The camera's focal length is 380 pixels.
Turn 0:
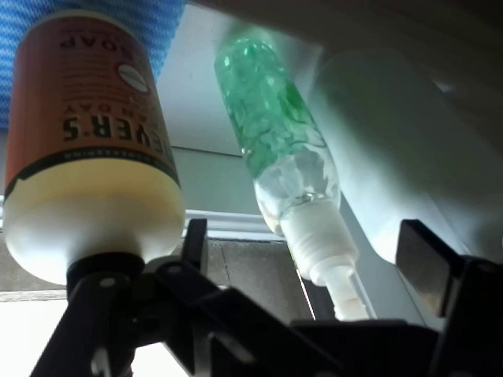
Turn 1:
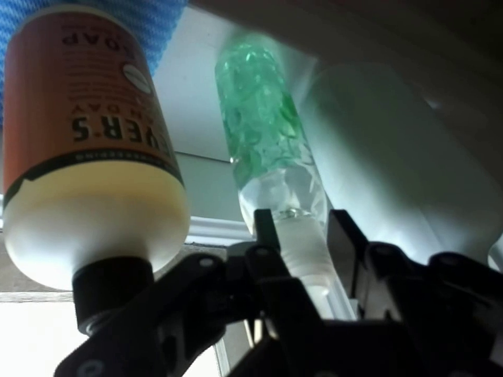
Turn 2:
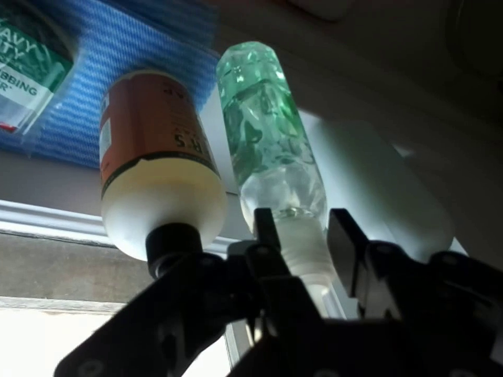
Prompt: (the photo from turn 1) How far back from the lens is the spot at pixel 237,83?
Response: About 8.0 inches

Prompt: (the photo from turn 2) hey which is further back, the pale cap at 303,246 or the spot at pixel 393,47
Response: The spot at pixel 393,47

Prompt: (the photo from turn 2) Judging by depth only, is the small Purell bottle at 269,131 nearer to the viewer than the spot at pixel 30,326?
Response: Yep

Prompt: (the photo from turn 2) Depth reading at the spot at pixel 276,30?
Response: About 19.2 inches

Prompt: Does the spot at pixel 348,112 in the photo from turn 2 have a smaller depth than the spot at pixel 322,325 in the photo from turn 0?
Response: Nope

